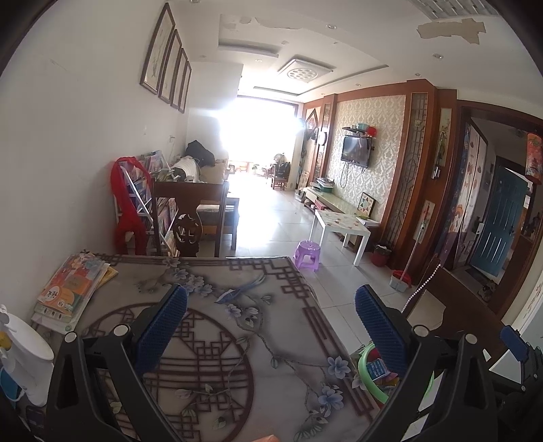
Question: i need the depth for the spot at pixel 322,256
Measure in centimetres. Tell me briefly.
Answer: The camera is separated from the spot at pixel 322,256 by 239.5 cm.

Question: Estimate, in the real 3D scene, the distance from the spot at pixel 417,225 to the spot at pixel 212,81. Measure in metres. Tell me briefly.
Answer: The spot at pixel 417,225 and the spot at pixel 212,81 are 3.629 m apart.

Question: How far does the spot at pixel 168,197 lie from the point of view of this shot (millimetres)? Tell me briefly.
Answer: In camera coordinates, the spot at pixel 168,197 has a depth of 971 mm.

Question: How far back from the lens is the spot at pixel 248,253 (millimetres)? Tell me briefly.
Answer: From the lens, the spot at pixel 248,253 is about 2233 mm away.

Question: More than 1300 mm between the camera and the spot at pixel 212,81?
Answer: Yes

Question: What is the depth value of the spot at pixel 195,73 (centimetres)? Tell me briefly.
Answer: The z-distance from the camera to the spot at pixel 195,73 is 253.3 cm.

